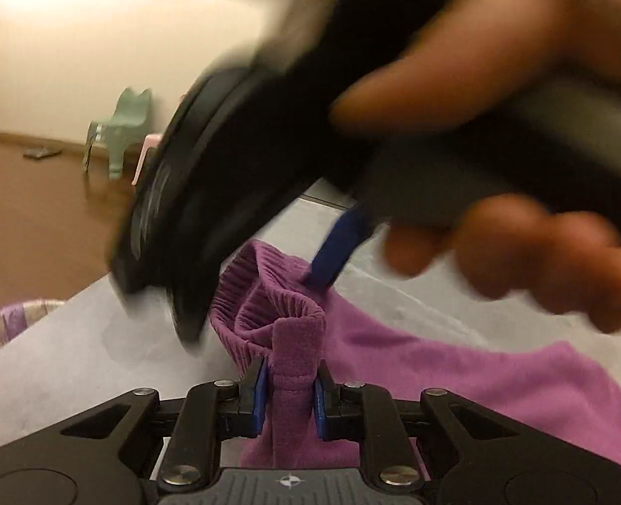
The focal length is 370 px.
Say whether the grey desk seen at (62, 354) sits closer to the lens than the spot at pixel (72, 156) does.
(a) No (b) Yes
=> (b) Yes
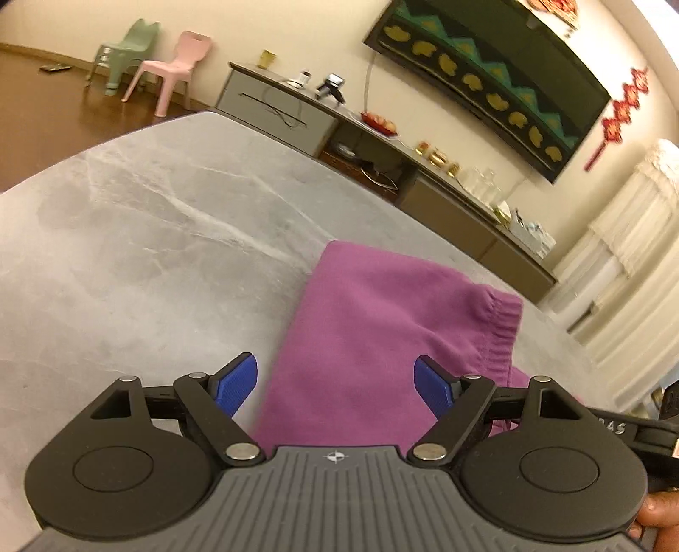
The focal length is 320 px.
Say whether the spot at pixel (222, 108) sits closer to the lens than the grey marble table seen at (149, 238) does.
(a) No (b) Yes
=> (a) No
